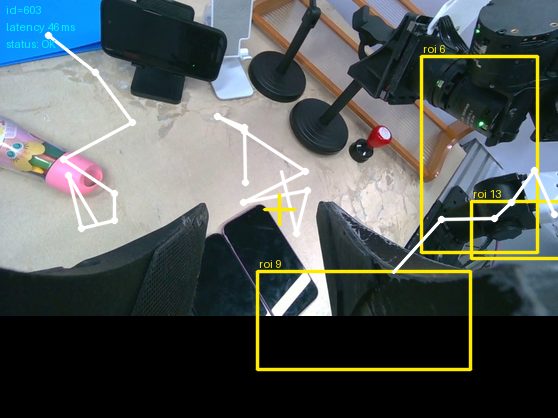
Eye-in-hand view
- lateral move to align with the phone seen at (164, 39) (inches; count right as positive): -5.7
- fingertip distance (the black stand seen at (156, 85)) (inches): 13.7
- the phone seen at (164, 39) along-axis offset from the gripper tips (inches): 10.9
